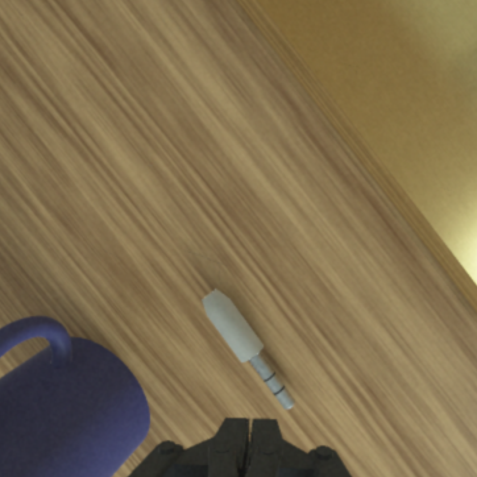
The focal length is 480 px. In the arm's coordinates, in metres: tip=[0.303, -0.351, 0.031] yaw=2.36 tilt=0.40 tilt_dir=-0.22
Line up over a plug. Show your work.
Plug: pixel (244, 341)
Where the gripper would land: (312, 339)
Gap right in the image ≈ -0.027 m
Gap up in the image ≈ -0.001 m
Image right, in the arm's axes = (cos(yaw), sin(yaw)) = (cos(2.36), sin(2.36)) = (-0.710, 0.704)
Image up, in the arm's axes = (-sin(yaw), cos(yaw)) = (-0.704, -0.710)
Move = gap right × image right + gap up × image up = -0.027 × (-0.710, 0.704) + (-0.001) × (-0.704, -0.710) = (0.020, -0.018) m
New position = tip + move = (0.303, -0.351) + (0.020, -0.018) = (0.323, -0.369) m
Distance to move = √(0.020² + (-0.018)²) = 0.027 m
Lined up already (within 0.02 m)? 0.027 ≥ 0.02, so no
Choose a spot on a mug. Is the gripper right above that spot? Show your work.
Mug: pixel (20, 428)
Where the gripper would land: (312, 339)
Gap right in the image ≈ -0.112 m
Gap up in the image ≈ -0.036 m
Image right, in the arm's axes = (cos(yaw), sin(yaw)) = (cos(2.36), sin(2.36)) = (-0.710, 0.704)
Image up, in the arm's axes = (-sin(yaw), cos(yaw)) = (-0.704, -0.710)
Move = gap right × image right + gap up × image up = -0.112 × (-0.710, 0.704) + (-0.036) × (-0.704, -0.710) = (0.105, -0.053) m
New position = tip + move = (0.303, -0.351) + (0.105, -0.053) = (0.408, -0.404) m
Distance to move = √(0.105² + (-0.053)²) = 0.118 m
Lined up (within 0.02 m)? 0.118 ≥ 0.02, so no
